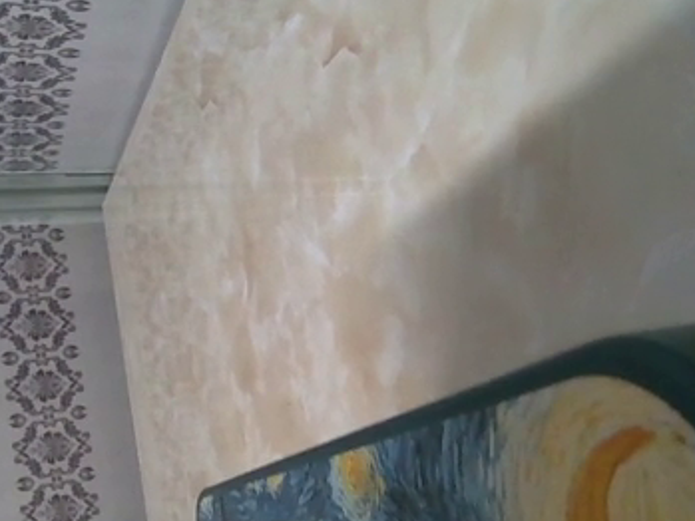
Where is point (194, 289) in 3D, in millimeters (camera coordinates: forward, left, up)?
(471, 92, -18)

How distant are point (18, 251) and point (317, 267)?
0.547m

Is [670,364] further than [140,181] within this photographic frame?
No

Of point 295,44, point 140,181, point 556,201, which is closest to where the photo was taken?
point 556,201

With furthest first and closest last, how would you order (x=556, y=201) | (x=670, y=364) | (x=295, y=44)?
1. (x=295, y=44)
2. (x=556, y=201)
3. (x=670, y=364)

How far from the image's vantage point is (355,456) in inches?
4.45

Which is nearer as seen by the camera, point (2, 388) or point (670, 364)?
point (670, 364)

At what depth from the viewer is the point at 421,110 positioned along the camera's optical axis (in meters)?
0.232

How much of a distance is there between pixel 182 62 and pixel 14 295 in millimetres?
396

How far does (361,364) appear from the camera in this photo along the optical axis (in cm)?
27.6

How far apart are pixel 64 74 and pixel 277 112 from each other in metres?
0.319

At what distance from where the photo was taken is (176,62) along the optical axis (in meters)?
0.468

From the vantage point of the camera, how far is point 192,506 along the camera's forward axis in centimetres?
52.2

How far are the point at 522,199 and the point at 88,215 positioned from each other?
67.1cm

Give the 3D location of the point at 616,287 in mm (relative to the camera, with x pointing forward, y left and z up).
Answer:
(166, -57, -6)

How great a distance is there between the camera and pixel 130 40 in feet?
1.820

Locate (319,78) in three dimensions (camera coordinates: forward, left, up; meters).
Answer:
(0.292, 0.010, 0.065)

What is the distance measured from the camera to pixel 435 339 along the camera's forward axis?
231mm

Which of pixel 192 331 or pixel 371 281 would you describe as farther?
pixel 192 331

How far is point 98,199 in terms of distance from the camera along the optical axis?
78.2 cm

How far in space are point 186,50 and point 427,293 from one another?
273 millimetres

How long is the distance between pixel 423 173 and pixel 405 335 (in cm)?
5.1

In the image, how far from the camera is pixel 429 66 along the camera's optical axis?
0.228m
